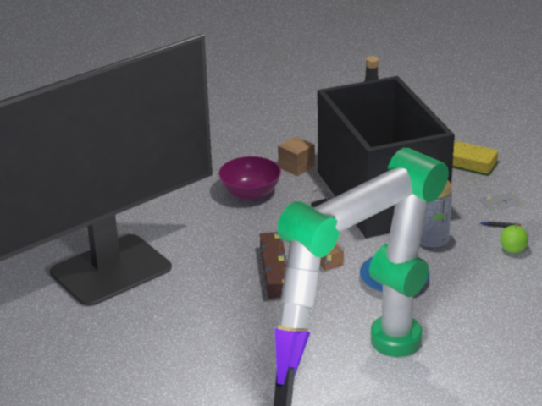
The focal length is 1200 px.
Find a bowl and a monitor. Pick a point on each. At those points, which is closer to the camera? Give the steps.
Bowl: at (250, 177), depth ≈ 282.6 cm
Monitor: at (103, 162), depth ≈ 240.3 cm
Comparison: 240.3 < 282.6
Closer: monitor
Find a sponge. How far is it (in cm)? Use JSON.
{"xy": [474, 158], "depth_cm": 283.0}
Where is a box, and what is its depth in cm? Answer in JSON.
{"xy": [273, 262], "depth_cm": 249.1}
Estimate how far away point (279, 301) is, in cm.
243.9
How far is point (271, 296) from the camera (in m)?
2.44
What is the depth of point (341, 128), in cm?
263.4
